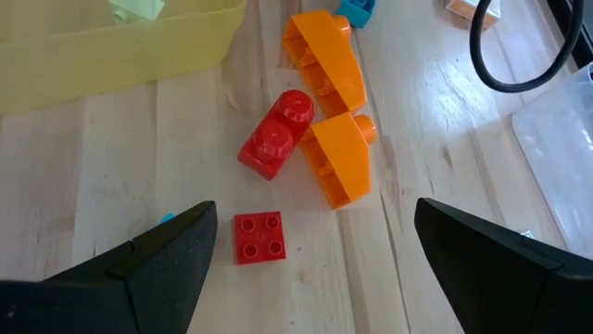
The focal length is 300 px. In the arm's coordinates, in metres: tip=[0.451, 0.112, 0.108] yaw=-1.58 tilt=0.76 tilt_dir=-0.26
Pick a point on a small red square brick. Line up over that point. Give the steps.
Small red square brick: at (259, 236)
Where the gripper would land: (277, 246)
Gap right in the image: about -0.011 m
Gap up in the image: about 0.006 m
Image right, in the arm's axes = (cos(yaw), sin(yaw)) = (cos(-1.58), sin(-1.58)) = (-0.009, -1.000)
Image up, in the arm's axes = (-sin(yaw), cos(yaw)) = (1.000, -0.009)
Move = gap right * image right + gap up * image up = -0.011 * (-0.009, -1.000) + 0.006 * (1.000, -0.009) = (0.006, 0.011) m
Target = tip + move = (0.451, 0.112) + (0.006, 0.011) = (0.457, 0.123) m
Length of the move = sqrt(0.006^2 + 0.011^2) = 0.013 m
Lined up already (within 0.02 m)? 0.013 < 0.02, so yes
